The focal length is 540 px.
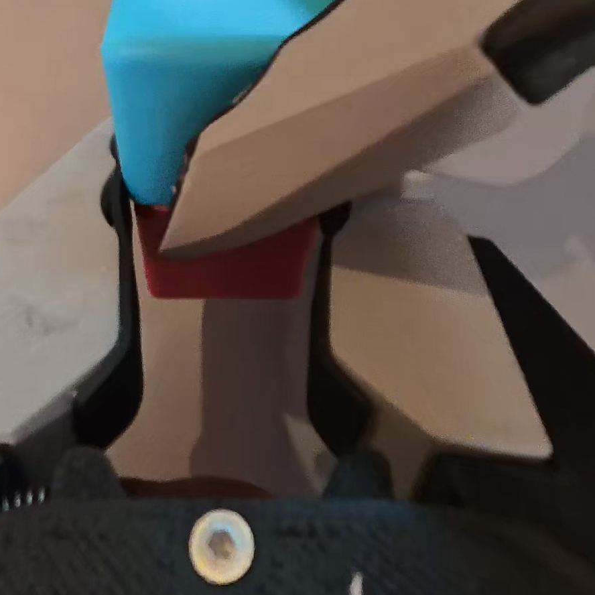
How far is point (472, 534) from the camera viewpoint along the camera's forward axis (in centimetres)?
6.0

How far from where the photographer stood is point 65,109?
22.0 centimetres

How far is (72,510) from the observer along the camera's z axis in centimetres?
5.6

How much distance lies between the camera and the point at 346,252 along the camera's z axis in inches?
3.62

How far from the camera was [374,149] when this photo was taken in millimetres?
69

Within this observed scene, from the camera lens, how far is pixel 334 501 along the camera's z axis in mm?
64

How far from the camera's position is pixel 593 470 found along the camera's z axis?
71mm

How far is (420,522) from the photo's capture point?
2.36 inches

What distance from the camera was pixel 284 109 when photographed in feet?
0.233
